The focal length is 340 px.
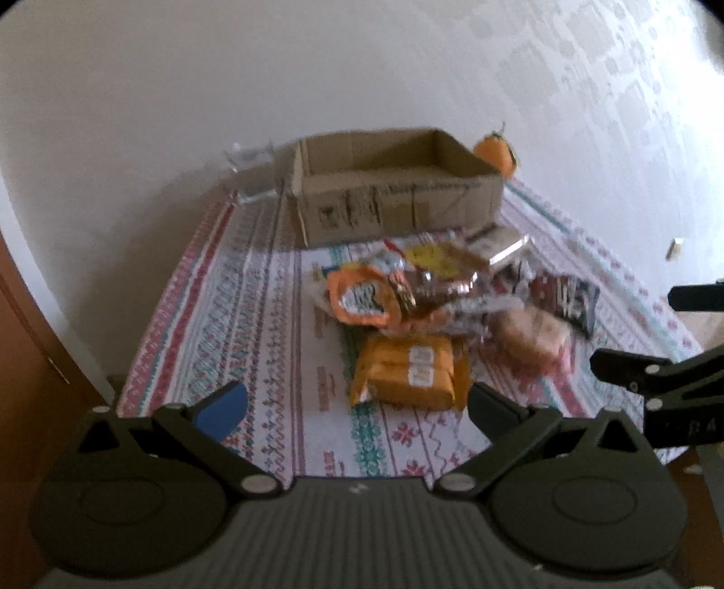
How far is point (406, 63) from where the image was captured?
46.6cm

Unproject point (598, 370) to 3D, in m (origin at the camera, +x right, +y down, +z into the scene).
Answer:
(0.127, 0.035, 0.142)

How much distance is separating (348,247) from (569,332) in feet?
0.834

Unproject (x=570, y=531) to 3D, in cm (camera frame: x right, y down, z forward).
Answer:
(3.5, 3.8, 3.8)

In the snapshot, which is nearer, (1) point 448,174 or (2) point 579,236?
(2) point 579,236

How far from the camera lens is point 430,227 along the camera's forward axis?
1.273 ft

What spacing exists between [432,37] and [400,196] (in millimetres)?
361

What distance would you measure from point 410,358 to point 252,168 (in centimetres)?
41.1

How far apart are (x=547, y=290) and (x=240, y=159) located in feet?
1.473

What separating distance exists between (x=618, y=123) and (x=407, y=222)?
27.07 inches

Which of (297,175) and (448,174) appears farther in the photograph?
(448,174)

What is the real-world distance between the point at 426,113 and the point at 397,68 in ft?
0.330

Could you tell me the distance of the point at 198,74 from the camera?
42.5 cm

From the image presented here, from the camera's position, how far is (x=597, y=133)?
1.836ft

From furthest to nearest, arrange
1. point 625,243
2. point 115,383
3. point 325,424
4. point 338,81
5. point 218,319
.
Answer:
1. point 115,383
2. point 625,243
3. point 338,81
4. point 218,319
5. point 325,424

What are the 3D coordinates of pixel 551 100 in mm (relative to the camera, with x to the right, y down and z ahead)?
(400, -421, 514)

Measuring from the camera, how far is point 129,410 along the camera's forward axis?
8.69 inches

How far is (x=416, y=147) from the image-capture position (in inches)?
21.83

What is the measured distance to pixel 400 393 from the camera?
211 millimetres

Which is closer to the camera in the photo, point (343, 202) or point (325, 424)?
point (325, 424)

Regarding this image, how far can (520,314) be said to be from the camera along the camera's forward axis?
247 millimetres

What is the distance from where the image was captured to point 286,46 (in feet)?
1.392

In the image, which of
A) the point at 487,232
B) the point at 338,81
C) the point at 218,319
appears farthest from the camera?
the point at 338,81
